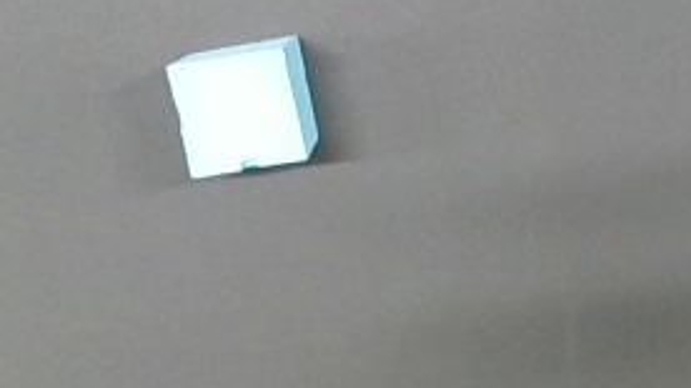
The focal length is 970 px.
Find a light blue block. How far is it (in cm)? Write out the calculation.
Pixel: (239, 96)
Edge pixels: (182, 119), (308, 96)
Size in pixels = √((308 − 182)² + (119 − 96)²) = 128 px
True size ≈ 6.5 cm
Distance from the camera = focal length × true size / size in pixels = 970 × 6.5 / 128 = 49.3 cm
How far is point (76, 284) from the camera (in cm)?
57.8
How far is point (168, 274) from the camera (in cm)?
57.7
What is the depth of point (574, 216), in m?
0.570
